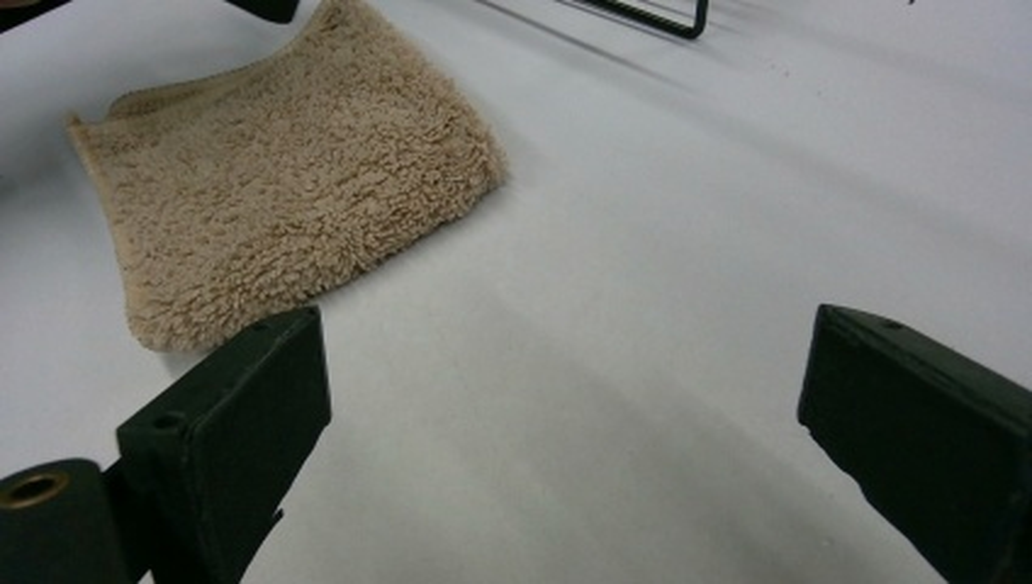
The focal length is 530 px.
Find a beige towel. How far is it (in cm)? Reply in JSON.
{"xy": [278, 169], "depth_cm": 18.6}
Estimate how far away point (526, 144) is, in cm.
19.5
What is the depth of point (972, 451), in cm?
6.3
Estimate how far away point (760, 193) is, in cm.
16.6
